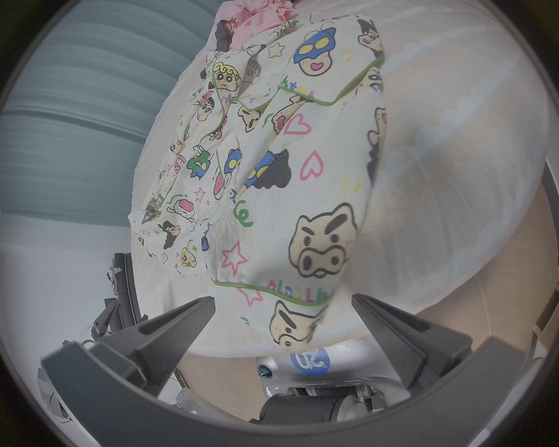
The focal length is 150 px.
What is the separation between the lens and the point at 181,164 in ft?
0.814

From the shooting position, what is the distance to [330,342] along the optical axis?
103mm

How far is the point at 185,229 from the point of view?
22.4cm

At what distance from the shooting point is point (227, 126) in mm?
179

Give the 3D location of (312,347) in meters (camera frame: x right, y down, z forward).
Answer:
(0.031, 0.113, 0.112)

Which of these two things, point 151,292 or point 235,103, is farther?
point 151,292

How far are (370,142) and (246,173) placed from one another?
0.345 feet

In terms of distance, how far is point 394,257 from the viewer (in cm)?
8.0

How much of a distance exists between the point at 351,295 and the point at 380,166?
0.091 m

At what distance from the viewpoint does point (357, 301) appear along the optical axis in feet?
0.261

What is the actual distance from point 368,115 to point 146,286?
2.446ft

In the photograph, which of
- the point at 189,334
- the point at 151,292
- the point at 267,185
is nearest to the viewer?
the point at 189,334

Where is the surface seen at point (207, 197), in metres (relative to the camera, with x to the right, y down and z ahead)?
(-0.100, -0.036, 0.195)

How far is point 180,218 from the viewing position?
234 millimetres

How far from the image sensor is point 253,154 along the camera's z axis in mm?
130

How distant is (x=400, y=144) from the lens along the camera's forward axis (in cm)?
7.9

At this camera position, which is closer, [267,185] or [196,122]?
[267,185]

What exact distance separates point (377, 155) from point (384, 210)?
0.038 metres

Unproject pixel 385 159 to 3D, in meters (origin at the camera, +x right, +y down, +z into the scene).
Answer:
(0.073, -0.044, 0.085)

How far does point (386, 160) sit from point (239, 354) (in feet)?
0.872

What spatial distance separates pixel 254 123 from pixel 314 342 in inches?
9.28

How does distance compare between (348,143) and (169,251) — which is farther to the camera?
(169,251)

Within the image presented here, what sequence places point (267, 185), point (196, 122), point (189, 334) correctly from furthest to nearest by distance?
point (196, 122) > point (267, 185) > point (189, 334)
